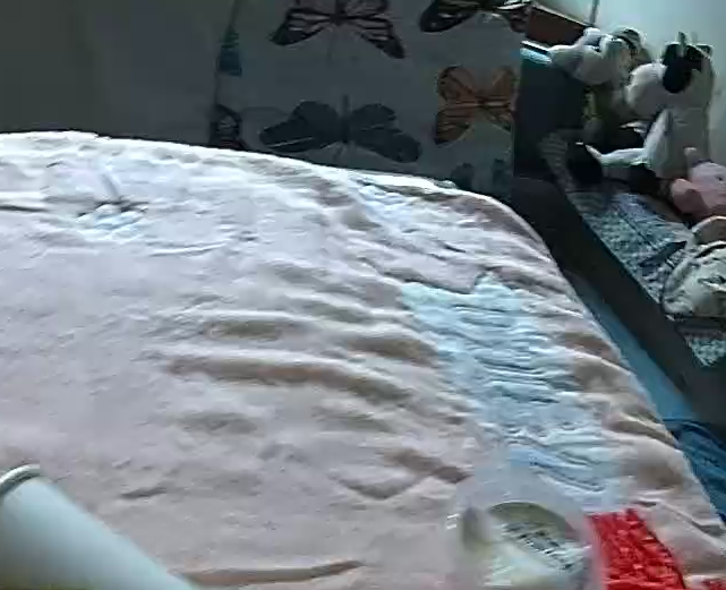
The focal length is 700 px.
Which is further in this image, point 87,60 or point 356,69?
point 356,69

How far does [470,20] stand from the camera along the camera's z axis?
119.7 cm

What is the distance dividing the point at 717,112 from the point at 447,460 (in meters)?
1.300

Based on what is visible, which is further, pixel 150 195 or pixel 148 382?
pixel 150 195

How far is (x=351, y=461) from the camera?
29.7cm

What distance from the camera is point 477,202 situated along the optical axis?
0.575 meters

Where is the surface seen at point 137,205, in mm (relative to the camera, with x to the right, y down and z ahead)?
(-144, -63, 440)

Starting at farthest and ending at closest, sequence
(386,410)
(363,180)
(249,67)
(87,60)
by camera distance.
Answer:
(249,67)
(87,60)
(363,180)
(386,410)

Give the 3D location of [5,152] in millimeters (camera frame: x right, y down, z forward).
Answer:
(-259, -119, 466)

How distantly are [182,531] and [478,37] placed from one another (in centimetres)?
115.5

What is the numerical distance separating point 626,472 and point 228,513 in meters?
0.216

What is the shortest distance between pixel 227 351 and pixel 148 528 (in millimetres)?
115

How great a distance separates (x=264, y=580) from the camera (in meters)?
0.232

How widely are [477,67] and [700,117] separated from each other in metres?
0.460

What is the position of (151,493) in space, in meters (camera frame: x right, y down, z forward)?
(-0.081, 0.074, 0.251)

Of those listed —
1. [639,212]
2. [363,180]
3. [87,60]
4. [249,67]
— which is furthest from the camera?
[639,212]

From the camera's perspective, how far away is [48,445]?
0.835ft

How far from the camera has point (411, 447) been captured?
1.033 ft

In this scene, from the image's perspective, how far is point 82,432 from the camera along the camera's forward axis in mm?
267

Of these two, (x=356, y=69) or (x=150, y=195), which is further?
(x=356, y=69)

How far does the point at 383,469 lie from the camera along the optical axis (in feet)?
0.980

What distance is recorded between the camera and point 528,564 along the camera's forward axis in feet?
0.769

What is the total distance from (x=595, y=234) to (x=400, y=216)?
868 mm
